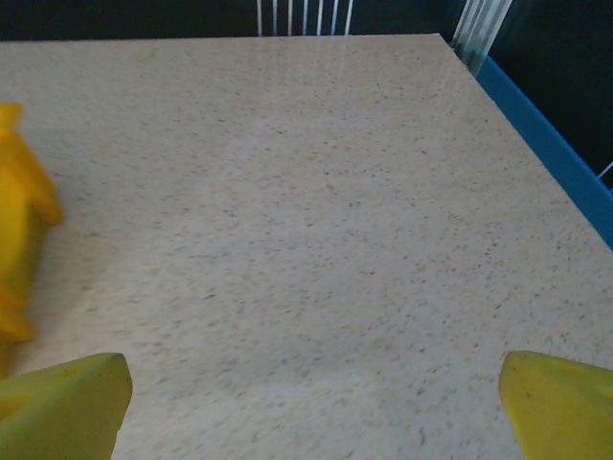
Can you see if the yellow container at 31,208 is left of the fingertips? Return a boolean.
true
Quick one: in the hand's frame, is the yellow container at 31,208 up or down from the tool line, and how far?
down by 0.021 m
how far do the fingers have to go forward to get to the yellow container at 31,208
approximately 0.158 m
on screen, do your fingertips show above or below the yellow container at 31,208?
below
